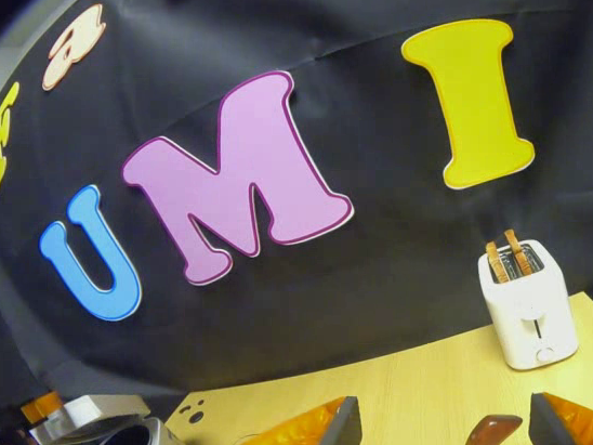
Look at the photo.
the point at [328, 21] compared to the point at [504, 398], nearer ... the point at [504, 398]
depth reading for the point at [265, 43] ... 47.4 centimetres
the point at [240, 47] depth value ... 48.5 centimetres
